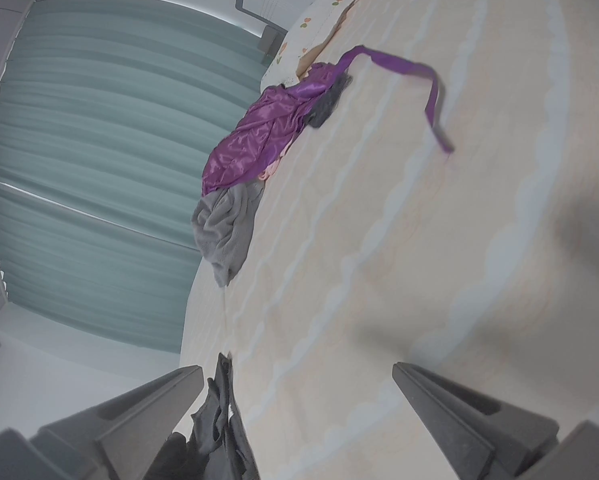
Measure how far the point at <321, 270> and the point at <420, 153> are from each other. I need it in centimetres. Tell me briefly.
~11.6 cm
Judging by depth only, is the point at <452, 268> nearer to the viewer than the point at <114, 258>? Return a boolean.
True
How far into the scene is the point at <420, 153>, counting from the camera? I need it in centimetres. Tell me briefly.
Close to 12.6 cm.
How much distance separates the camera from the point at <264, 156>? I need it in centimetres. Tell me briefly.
About 42.1 cm.
